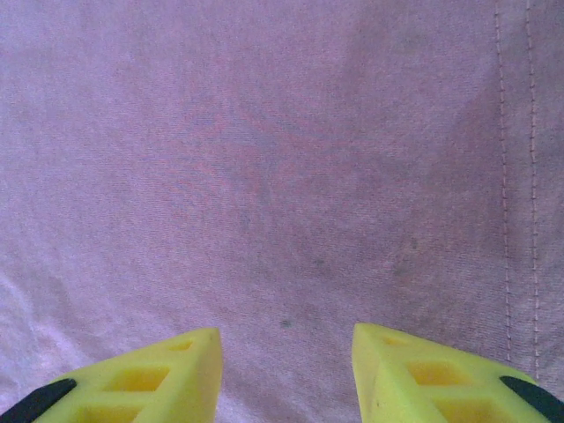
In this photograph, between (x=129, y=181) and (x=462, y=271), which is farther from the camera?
(x=129, y=181)

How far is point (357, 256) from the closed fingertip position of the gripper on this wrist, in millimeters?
32

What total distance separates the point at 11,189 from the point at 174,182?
0.092m

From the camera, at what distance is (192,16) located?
115 mm

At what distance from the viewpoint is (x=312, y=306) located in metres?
0.111

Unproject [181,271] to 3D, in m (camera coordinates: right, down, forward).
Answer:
(-0.038, 0.022, 0.128)

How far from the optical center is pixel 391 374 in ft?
0.212

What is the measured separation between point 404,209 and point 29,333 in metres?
0.181

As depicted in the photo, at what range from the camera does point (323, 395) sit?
4.44 inches

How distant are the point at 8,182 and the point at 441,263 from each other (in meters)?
0.185

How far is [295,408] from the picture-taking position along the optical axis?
117 millimetres

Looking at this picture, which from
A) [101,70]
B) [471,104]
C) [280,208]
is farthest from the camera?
[101,70]

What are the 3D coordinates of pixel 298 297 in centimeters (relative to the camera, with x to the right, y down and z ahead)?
(0.5, 2.8, 11.2)

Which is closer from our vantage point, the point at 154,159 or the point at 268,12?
the point at 268,12

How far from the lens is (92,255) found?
144 mm

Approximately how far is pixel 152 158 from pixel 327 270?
76 millimetres

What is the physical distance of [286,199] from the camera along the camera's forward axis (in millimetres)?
110

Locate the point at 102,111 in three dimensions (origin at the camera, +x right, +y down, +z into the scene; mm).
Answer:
(-71, -39, 134)

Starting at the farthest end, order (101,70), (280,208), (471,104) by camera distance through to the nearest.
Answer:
(101,70) > (280,208) > (471,104)

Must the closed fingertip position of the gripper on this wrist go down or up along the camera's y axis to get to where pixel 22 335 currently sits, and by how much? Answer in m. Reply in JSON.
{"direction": "down", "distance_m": 0.025}

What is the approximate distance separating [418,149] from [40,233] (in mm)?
160

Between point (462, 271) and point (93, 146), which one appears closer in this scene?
point (462, 271)

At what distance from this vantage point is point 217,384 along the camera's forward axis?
89mm

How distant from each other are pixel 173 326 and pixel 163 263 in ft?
0.081

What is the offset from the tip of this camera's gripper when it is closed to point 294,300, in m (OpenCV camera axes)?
(0.003, -0.006, 0.020)

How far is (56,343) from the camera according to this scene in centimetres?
15.8

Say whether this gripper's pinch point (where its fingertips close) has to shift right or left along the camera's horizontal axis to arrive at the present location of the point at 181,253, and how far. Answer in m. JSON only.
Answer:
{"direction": "left", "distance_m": 0.038}
